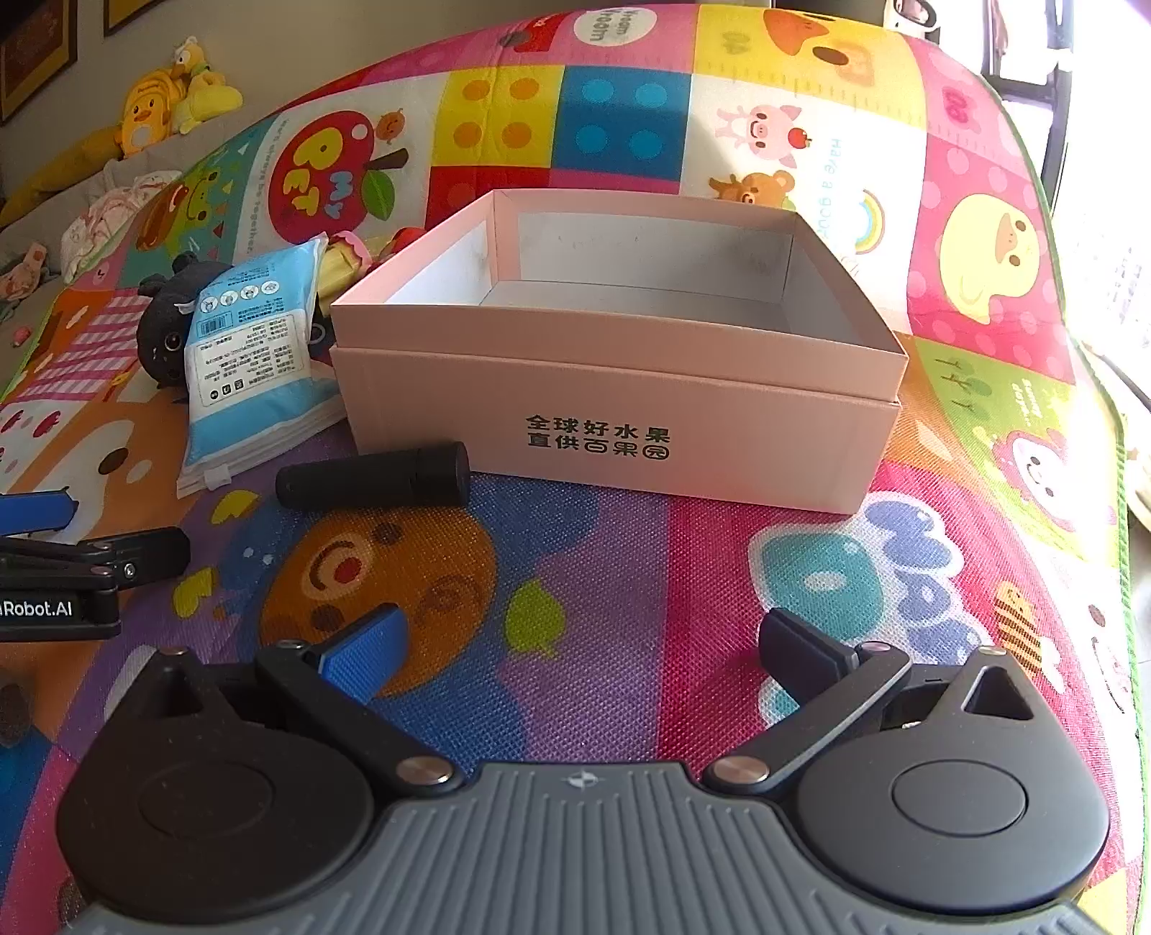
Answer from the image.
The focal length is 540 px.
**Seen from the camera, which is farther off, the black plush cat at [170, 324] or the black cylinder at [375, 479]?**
The black plush cat sits farther back.

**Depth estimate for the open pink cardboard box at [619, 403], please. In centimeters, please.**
Its depth is about 17.0 centimeters.

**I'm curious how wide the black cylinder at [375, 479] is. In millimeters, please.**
Just about 20 millimeters.

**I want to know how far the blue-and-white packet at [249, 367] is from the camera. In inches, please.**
That's 7.7 inches.

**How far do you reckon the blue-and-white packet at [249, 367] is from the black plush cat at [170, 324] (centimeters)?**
Close to 8.7 centimeters.

